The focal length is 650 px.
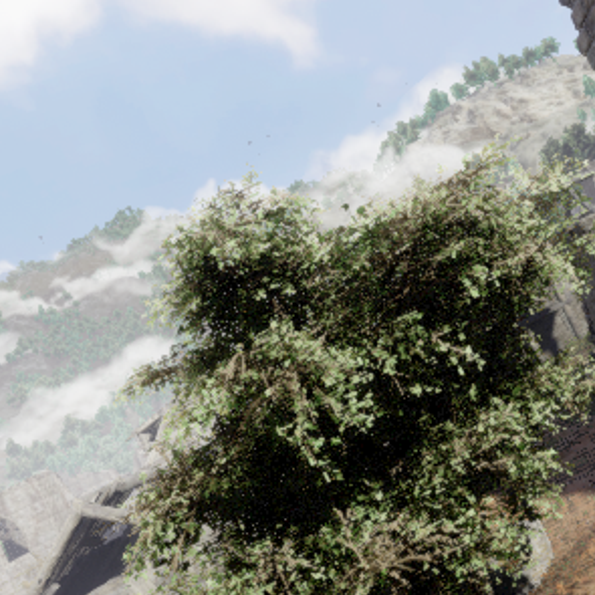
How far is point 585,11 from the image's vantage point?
11228 millimetres

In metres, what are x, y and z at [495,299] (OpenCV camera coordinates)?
(2.20, 0.02, 6.81)

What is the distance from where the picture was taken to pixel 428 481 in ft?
21.1

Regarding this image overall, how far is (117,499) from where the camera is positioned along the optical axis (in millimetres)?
25552

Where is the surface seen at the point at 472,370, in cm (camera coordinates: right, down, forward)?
(223, 91, 779)

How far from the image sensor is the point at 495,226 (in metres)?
6.60

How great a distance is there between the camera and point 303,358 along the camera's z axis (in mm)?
5392

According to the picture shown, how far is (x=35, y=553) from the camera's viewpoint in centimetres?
4444

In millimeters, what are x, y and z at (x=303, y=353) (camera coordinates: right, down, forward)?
(107, 501, 5812)

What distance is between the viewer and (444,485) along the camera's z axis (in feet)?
21.2

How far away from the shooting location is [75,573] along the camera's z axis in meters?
24.2

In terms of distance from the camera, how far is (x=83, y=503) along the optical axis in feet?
75.2
